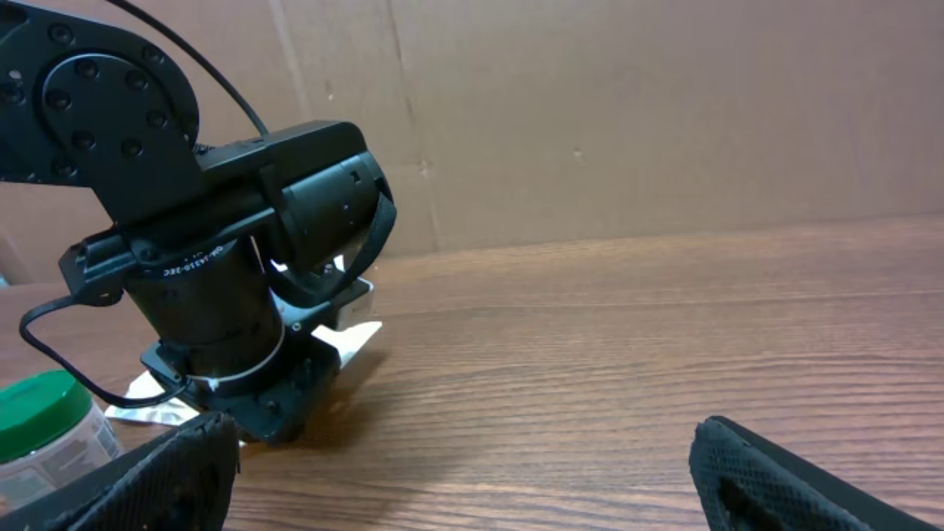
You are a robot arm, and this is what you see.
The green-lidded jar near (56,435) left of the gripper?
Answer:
yep
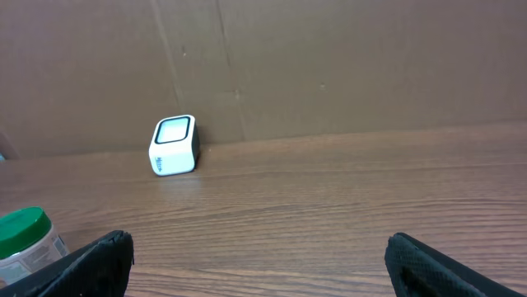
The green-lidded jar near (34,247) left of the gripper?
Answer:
yep
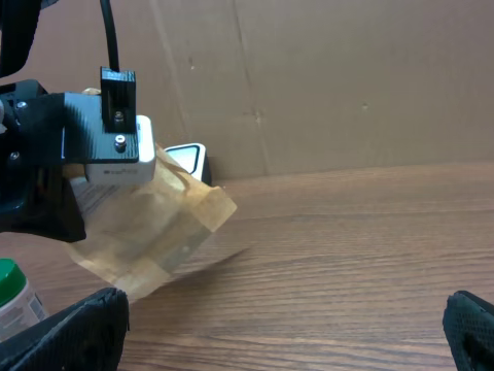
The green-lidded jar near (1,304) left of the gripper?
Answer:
yep
